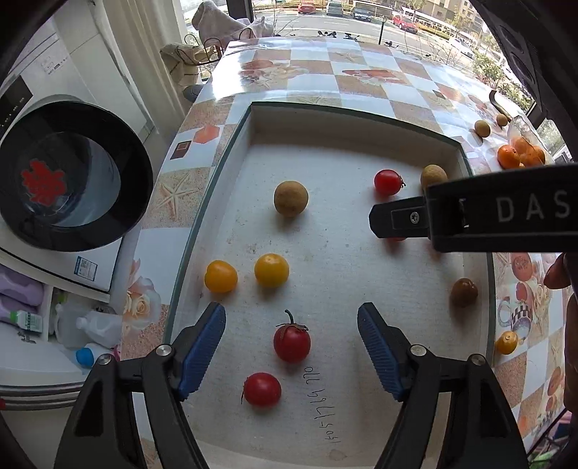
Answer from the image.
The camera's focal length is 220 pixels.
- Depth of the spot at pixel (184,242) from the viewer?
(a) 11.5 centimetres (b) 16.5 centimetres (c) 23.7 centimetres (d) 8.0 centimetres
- b
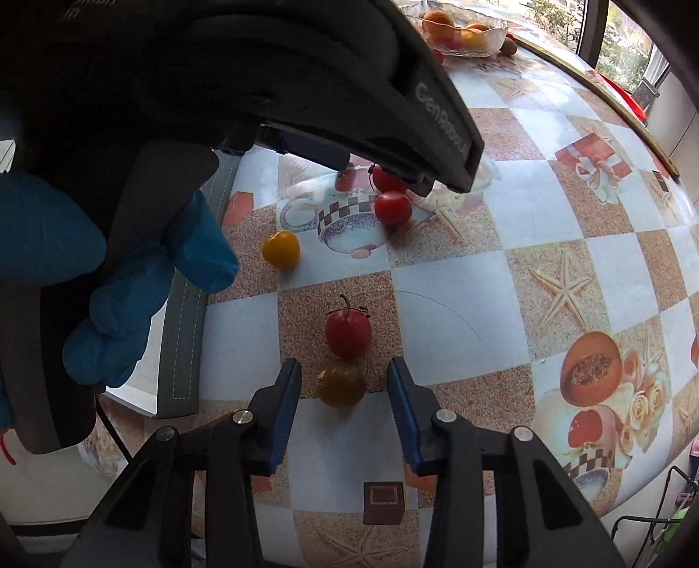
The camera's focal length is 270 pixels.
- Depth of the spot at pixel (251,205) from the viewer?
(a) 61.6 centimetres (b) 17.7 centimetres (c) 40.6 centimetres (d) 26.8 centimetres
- b
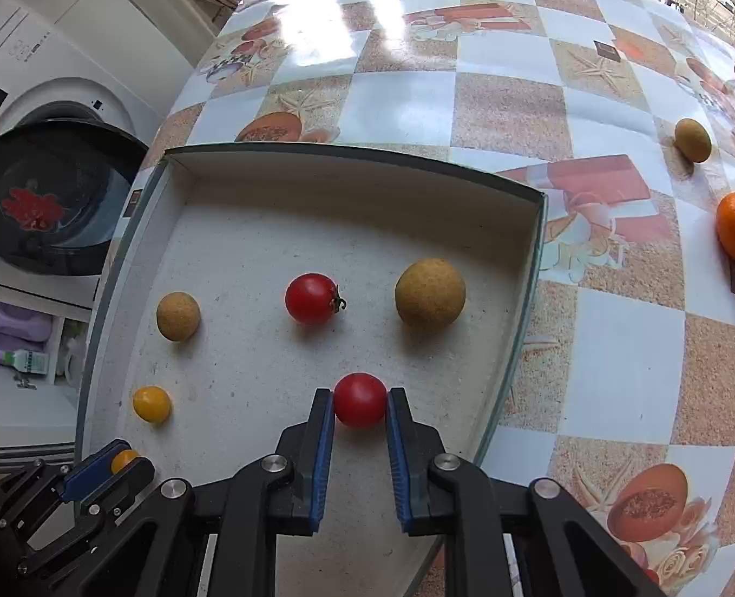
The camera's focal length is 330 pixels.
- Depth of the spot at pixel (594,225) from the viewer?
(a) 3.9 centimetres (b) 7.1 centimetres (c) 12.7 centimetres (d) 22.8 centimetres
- c
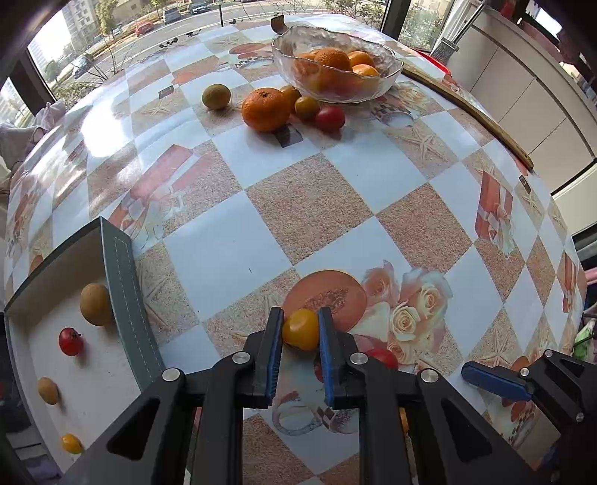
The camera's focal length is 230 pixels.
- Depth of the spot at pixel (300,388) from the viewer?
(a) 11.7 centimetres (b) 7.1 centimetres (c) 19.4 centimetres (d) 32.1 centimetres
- a
